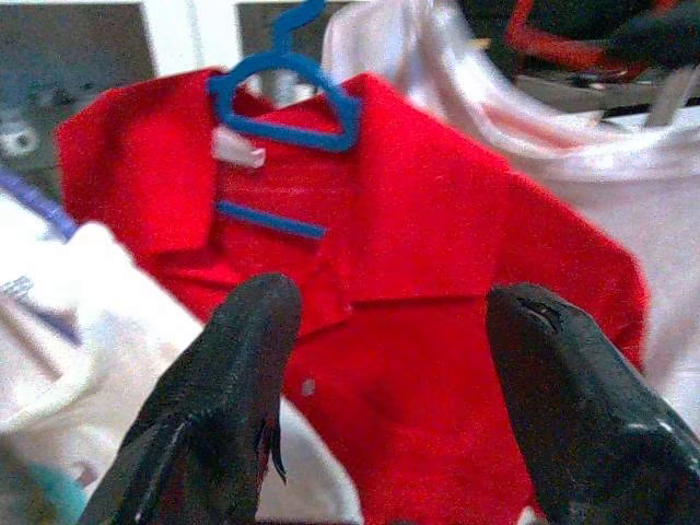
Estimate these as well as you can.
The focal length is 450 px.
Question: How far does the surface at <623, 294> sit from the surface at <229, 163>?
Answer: 20.9 cm

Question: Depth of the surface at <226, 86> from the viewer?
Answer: 22.7 cm

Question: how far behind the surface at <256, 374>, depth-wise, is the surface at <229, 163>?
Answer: 17.5 cm

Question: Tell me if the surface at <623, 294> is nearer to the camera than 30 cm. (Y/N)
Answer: Y

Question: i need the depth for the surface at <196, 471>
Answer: 6.0 cm

